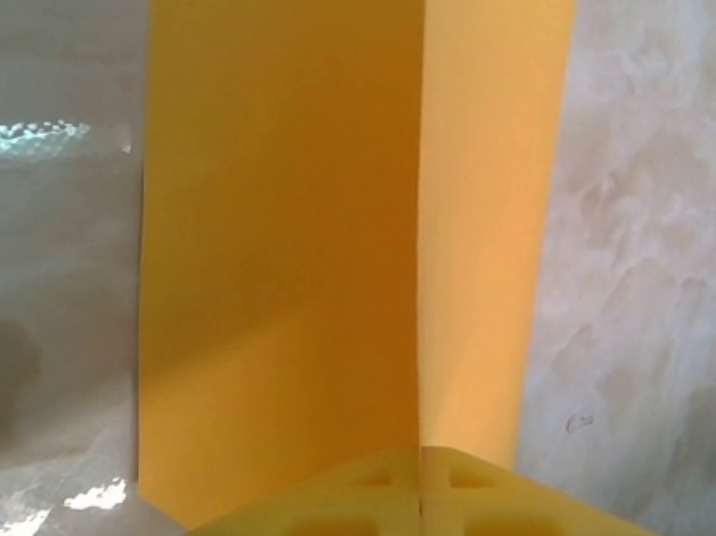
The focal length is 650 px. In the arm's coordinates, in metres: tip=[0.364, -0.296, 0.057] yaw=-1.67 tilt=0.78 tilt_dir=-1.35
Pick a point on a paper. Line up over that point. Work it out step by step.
Paper: pixel (289, 292)
Going straight down, the gripper lands at: (281, 390)
Gap right in the picture ≈ 0.002 m
Gap up in the picture ≈ 0.018 m
Picture right, in the arm's axes = (cos(yaw), sin(yaw)) = (cos(-1.67), sin(-1.67)) = (-0.099, -0.995)
Picture up, in the arm's axes = (-sin(yaw), cos(yaw)) = (0.995, -0.099)
Move = gap right × picture right + gap up × picture up = 0.002 × (-0.099, -0.995) + 0.018 × (0.995, -0.099) = (0.018, -0.004) m
Goal = tip + move = (0.364, -0.296) + (0.018, -0.004) = (0.382, -0.300) m
Distance to move = √(0.018² + (-0.004)²) = 0.018 m
Lined up before the move (within 0.02 m)? 0.018 < 0.02, so yes
